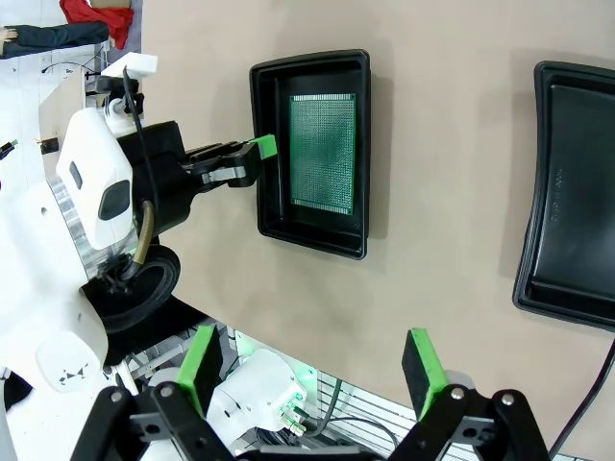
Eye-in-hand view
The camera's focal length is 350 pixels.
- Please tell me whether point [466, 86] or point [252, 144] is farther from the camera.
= point [252, 144]
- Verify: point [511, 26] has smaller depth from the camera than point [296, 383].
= yes
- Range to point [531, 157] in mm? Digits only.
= 227
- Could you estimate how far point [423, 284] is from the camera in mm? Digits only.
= 320
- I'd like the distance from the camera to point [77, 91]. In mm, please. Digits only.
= 1110
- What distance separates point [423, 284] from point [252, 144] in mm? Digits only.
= 206
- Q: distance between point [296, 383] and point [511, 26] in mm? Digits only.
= 702
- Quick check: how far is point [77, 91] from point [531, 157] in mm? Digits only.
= 1544
